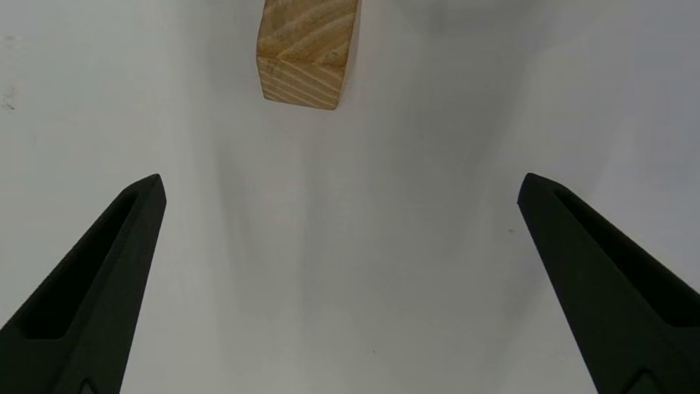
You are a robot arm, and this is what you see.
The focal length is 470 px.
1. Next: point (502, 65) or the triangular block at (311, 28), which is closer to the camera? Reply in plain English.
Out of point (502, 65) and the triangular block at (311, 28), closest to the camera is the triangular block at (311, 28).
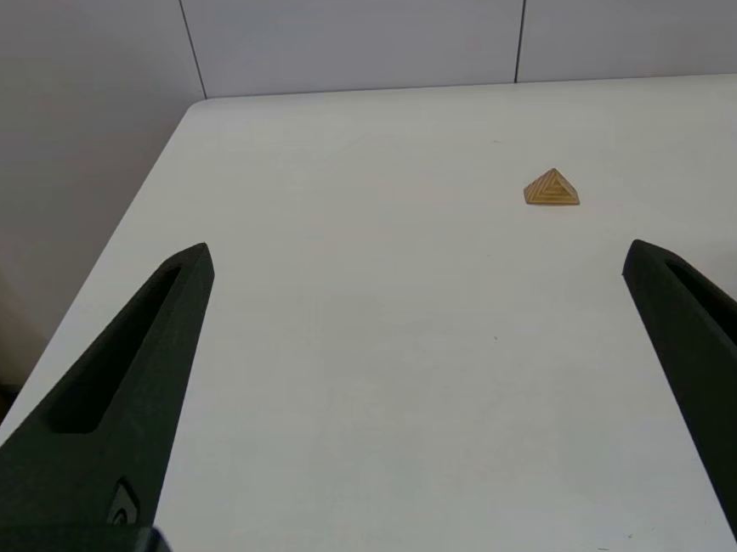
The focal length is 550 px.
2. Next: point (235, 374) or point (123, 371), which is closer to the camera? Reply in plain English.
Out of point (235, 374) and point (123, 371), closest to the camera is point (123, 371).
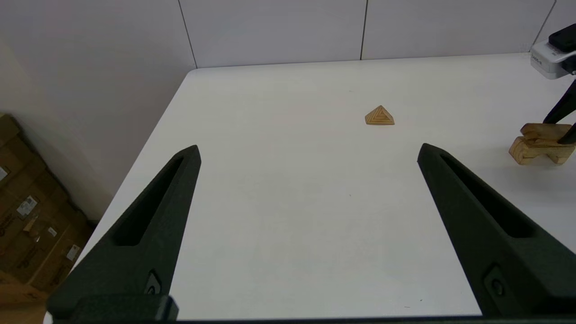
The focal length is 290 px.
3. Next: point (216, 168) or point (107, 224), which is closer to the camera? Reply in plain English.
Out of point (216, 168) and point (107, 224), closest to the camera is point (107, 224).
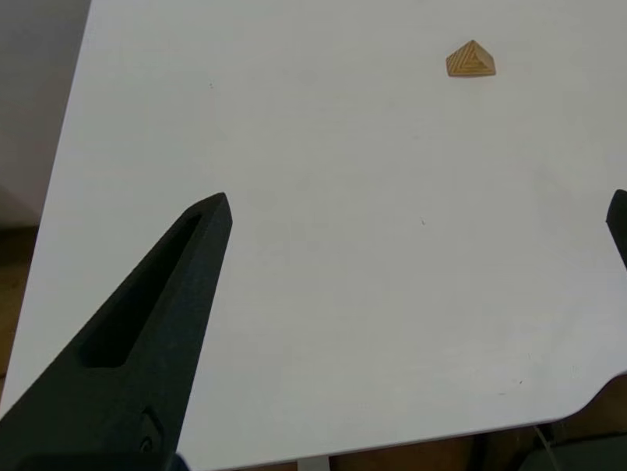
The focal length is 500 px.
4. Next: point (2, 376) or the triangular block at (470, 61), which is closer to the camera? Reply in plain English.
Out of point (2, 376) and the triangular block at (470, 61), closest to the camera is the triangular block at (470, 61).
